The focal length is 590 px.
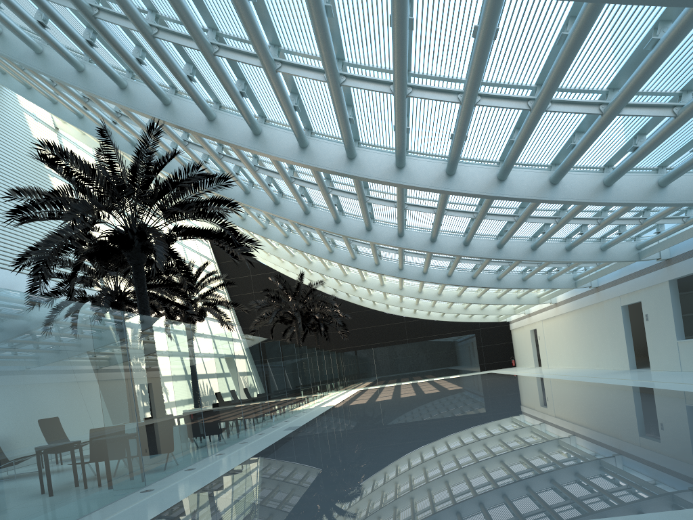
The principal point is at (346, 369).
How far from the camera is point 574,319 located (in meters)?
26.4

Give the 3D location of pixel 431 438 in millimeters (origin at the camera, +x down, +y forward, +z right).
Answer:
(1182, 10179, 1465)

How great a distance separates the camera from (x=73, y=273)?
13023 mm

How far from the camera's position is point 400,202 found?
533 inches

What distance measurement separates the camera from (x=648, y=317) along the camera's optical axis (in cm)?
1854

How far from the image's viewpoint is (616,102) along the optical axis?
7.59 meters

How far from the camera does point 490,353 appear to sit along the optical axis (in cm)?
4143

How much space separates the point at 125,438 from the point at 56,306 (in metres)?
2.17

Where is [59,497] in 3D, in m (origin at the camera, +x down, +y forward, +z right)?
(1.43, 6.63, -3.23)

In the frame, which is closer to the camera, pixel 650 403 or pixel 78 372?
pixel 78 372

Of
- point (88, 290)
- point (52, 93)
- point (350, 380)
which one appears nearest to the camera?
point (52, 93)

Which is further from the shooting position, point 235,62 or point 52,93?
point 52,93

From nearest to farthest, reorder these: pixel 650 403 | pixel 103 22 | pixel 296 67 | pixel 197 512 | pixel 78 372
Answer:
pixel 197 512
pixel 78 372
pixel 296 67
pixel 103 22
pixel 650 403

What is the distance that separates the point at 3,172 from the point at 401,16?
17801 millimetres

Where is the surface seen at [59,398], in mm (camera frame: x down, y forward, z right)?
(335, 6905, -3354)

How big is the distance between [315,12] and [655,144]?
545 cm

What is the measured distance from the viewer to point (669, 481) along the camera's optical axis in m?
5.17

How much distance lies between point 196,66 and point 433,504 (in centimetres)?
862

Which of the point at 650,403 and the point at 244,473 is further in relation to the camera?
the point at 650,403

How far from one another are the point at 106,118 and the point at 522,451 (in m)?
14.6

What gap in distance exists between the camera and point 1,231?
18002mm

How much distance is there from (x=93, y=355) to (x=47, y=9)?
18.6 feet

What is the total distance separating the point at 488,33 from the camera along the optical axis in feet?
20.8
